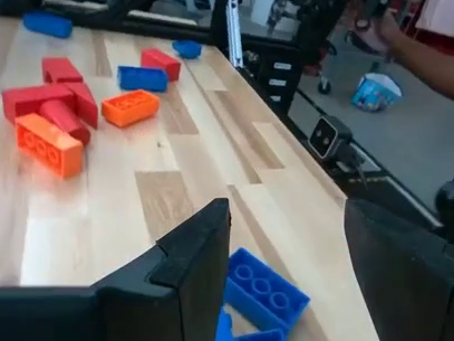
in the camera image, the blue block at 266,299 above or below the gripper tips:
Below
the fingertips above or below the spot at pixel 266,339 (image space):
Above
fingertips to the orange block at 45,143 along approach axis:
0.206 m
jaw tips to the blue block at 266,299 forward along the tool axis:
0.105 m
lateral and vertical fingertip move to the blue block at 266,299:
Left by 0.002 m, then down by 0.125 m
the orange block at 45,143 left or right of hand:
Left
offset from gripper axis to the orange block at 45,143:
Left by 0.196 m, then down by 0.046 m
